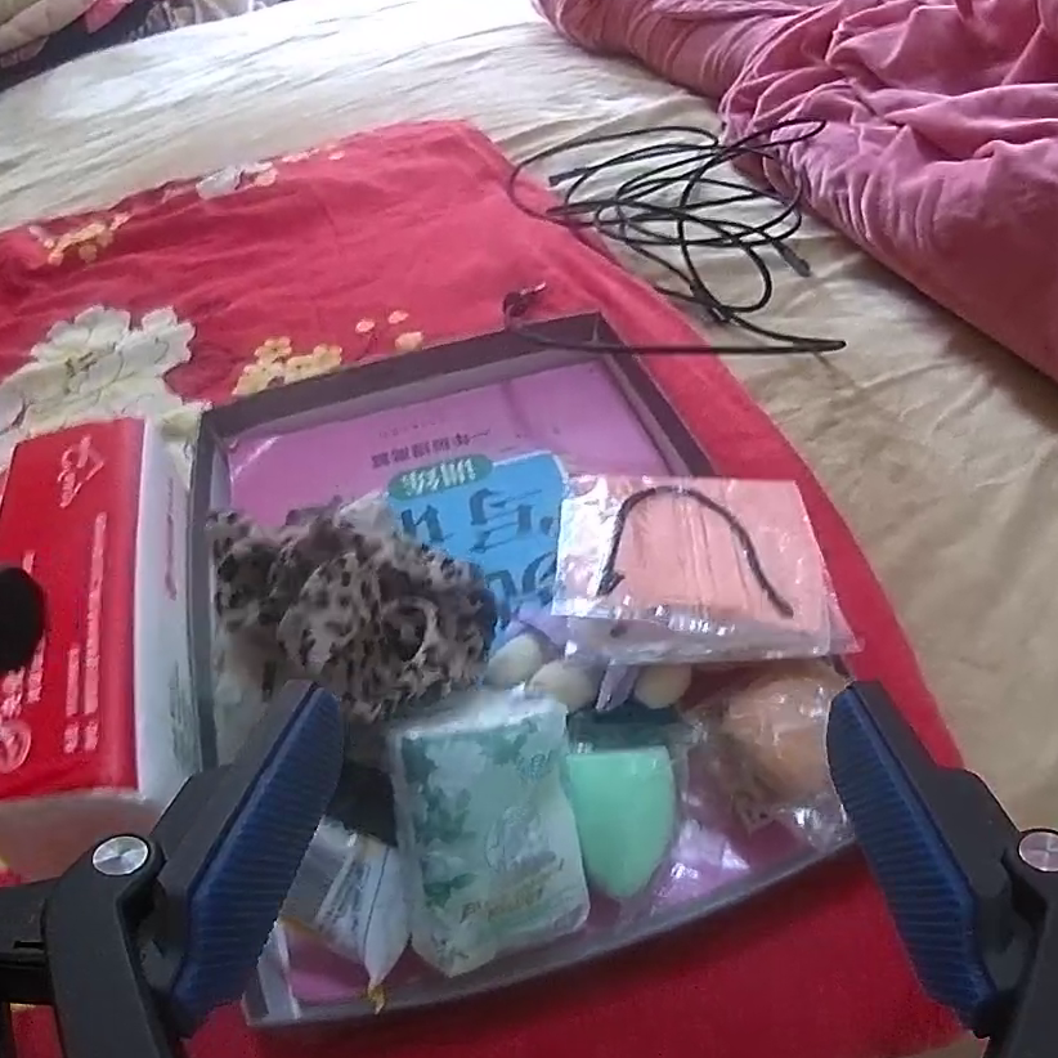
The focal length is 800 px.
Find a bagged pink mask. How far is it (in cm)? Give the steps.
Position in the image: (698, 566)
Opposite edges: (556, 570), (828, 570)
Size in pixels = 828 - 556 = 272 px
Physical size: about 9.6 cm
Distance = focal length * physical size / size in pixels = 800 * 9.6 / 272 = 28.2 cm
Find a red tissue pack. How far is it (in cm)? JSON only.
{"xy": [67, 630], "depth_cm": 22.1}
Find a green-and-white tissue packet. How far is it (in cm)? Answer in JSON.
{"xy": [492, 835], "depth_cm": 19.6}
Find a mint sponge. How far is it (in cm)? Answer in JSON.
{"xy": [621, 797], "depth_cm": 22.7}
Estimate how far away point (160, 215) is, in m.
0.606
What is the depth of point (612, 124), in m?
0.756
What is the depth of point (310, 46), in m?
1.139
